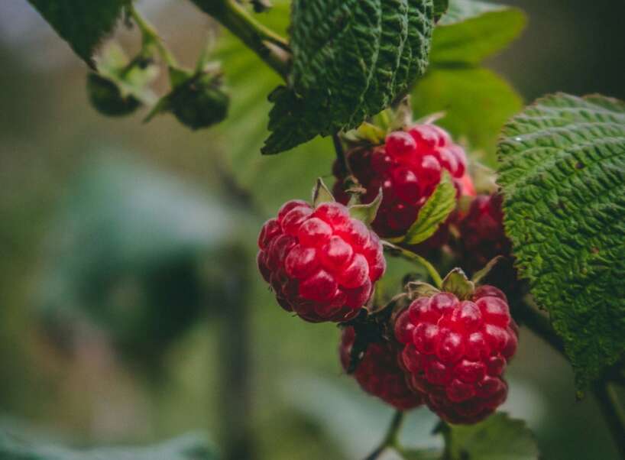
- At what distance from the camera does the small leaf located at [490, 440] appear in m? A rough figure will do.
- I'd estimate 0.16 m.
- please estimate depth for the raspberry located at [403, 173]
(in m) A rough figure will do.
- The camera is 0.14 m from the raspberry located at [403, 173].
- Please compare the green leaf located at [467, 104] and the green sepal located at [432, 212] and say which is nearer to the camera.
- The green sepal, it seems.
